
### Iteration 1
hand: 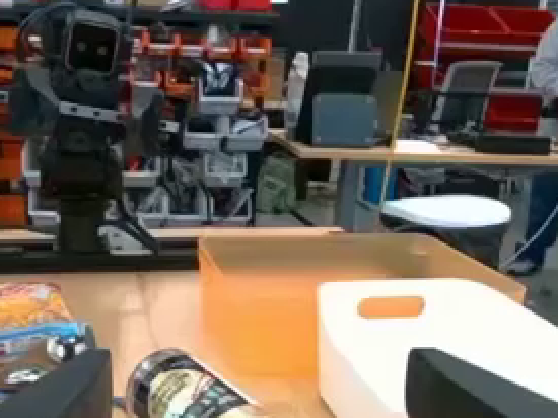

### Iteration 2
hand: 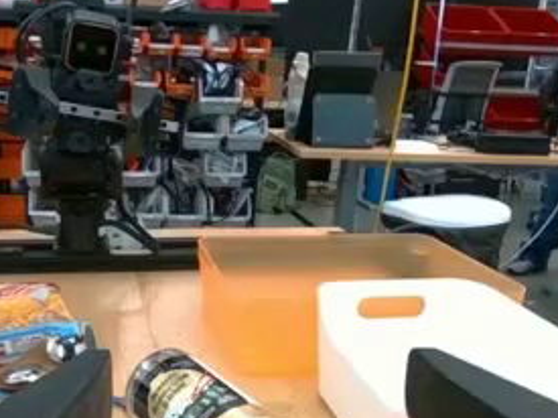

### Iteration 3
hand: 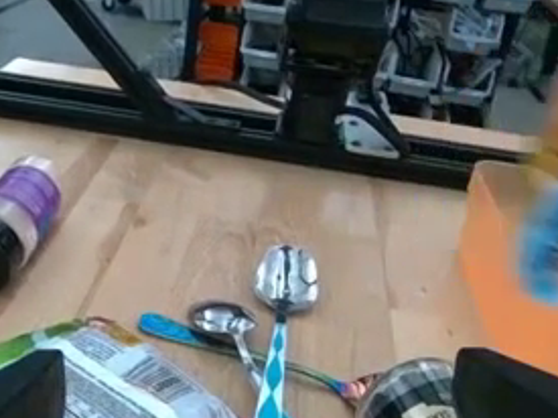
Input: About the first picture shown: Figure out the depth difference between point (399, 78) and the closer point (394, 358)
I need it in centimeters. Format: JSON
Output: {"answer_cm": 194.4}

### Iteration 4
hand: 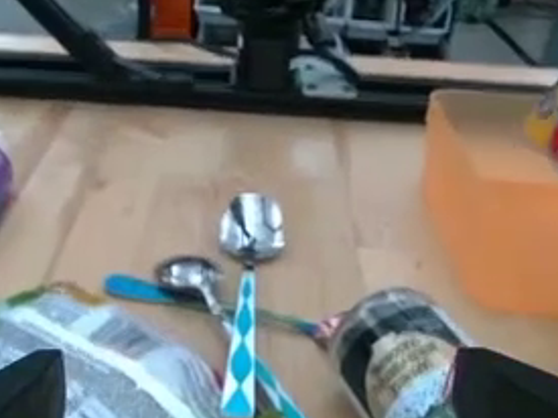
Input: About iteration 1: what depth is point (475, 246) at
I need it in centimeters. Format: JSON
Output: {"answer_cm": 228.4}
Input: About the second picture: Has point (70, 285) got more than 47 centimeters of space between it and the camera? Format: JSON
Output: {"answer": true}
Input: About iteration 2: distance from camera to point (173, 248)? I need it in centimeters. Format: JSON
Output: {"answer_cm": 77.8}
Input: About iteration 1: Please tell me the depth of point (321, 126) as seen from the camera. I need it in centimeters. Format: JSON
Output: {"answer_cm": 243.5}
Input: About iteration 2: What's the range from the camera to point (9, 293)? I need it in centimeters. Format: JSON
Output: {"answer_cm": 51.5}
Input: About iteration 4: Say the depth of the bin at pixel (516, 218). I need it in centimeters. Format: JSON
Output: {"answer_cm": 36.1}
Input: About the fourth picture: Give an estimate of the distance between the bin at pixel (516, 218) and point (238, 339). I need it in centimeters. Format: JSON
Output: {"answer_cm": 16.0}
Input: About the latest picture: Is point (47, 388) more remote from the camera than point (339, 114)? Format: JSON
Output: {"answer": false}
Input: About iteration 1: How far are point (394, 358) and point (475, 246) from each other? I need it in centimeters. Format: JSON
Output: {"answer_cm": 184.3}
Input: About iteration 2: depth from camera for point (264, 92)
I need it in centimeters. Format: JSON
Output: {"answer_cm": 242.6}
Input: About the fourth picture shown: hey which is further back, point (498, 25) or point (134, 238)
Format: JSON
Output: {"answer": "point (498, 25)"}
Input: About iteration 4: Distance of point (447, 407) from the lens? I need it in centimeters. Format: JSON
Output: {"answer_cm": 25.1}
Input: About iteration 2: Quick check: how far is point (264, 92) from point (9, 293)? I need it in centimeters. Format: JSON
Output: {"answer_cm": 197.9}
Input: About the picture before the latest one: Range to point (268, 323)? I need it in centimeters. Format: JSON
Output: {"answer_cm": 40.4}
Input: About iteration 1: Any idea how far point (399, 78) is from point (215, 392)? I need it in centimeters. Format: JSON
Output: {"answer_cm": 222.5}
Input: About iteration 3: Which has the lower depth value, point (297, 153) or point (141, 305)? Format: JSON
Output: {"answer": "point (141, 305)"}
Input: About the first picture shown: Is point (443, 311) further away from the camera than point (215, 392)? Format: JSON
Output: {"answer": true}
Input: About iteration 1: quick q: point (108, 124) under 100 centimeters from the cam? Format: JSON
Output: {"answer": true}
